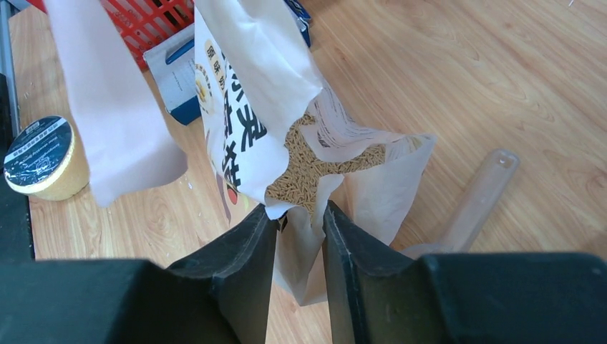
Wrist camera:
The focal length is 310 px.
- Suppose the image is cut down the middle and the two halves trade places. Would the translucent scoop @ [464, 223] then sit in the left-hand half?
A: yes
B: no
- A
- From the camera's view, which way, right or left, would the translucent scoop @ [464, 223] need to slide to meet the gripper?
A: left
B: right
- A
